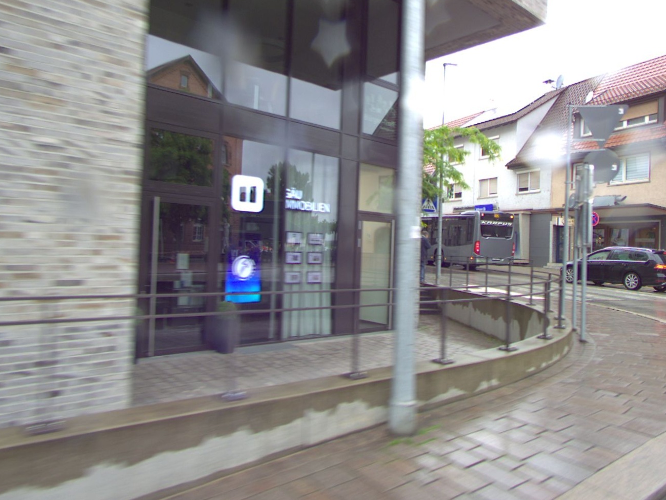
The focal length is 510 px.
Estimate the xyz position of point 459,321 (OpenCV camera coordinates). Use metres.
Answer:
(3.18, 1.72, 12.77)

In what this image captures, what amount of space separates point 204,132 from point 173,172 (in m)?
1.37

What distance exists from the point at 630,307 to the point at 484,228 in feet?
47.5

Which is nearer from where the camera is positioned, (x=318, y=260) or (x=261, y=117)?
(x=261, y=117)

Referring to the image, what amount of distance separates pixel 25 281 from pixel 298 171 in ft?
21.3

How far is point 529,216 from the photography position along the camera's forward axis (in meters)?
30.0

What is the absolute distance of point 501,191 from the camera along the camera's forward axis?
32.5 metres

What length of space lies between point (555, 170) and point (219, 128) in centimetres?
2515

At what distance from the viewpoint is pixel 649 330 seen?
793cm

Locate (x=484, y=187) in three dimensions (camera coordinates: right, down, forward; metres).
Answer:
(10.27, -4.09, 34.08)

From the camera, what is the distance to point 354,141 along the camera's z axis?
10518mm

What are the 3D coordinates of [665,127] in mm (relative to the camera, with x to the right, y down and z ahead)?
(15370, -5426, 23042)

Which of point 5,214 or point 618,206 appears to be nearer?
point 5,214

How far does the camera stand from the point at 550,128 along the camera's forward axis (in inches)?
1203

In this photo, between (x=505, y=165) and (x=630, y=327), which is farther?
(x=505, y=165)

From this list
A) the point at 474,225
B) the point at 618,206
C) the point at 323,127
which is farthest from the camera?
the point at 474,225

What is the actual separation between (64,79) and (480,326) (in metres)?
10.1

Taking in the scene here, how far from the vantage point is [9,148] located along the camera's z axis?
397 cm

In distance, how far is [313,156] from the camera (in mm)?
10200

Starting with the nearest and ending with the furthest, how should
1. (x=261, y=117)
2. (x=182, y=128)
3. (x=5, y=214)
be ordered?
(x=5, y=214) → (x=182, y=128) → (x=261, y=117)

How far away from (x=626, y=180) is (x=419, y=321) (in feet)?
61.9

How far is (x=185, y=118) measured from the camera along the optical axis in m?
8.16

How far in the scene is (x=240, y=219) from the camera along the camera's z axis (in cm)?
1410
